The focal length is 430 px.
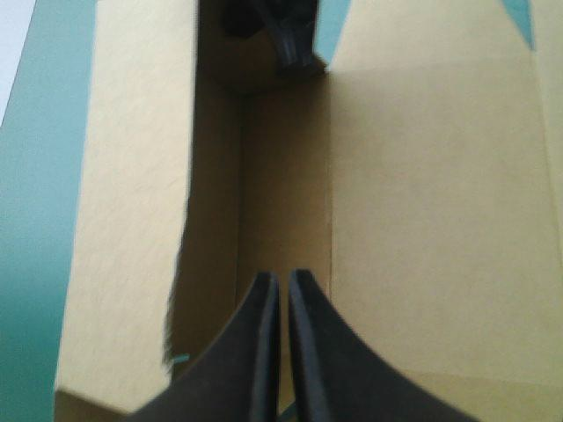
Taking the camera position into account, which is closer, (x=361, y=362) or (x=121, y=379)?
(x=361, y=362)

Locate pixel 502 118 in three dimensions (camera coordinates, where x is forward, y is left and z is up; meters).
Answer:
(0.381, -0.195, 0.062)

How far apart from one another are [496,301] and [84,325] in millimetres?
300

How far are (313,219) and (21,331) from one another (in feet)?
1.258

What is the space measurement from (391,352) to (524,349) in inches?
3.93

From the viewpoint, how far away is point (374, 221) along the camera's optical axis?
40.0 centimetres

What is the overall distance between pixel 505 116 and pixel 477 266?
13.3 centimetres

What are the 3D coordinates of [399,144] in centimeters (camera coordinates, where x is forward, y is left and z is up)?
(40.9, -11.4, 4.2)

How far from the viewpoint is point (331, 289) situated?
40.0cm

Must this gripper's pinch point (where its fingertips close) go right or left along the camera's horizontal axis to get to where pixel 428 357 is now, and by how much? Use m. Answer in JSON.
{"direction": "right", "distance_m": 0.121}

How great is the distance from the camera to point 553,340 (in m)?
0.327

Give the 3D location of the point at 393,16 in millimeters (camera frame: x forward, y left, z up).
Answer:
(443, -117, 175)

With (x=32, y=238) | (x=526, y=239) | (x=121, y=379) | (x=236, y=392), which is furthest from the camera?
(x=32, y=238)

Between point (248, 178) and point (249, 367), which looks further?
point (248, 178)

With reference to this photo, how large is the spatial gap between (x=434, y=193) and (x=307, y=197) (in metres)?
0.118

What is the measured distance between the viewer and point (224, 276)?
0.442 metres

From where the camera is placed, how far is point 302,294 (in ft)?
0.328

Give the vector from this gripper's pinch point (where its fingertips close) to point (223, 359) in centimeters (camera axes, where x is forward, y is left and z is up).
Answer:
(-4.4, 1.1, 0.2)

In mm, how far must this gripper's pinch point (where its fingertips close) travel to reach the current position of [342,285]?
289

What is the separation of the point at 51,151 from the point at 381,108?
16.97 inches

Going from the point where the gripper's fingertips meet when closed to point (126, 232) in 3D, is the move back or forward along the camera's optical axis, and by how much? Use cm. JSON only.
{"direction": "forward", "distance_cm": 13.7}

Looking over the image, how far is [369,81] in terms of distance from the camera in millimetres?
436

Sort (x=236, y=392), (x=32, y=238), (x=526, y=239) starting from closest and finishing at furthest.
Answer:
(x=236, y=392)
(x=526, y=239)
(x=32, y=238)

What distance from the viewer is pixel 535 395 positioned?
1.065 feet

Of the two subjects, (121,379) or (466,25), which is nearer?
(121,379)

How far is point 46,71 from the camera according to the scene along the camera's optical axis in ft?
2.039

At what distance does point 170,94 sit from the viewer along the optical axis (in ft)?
0.868
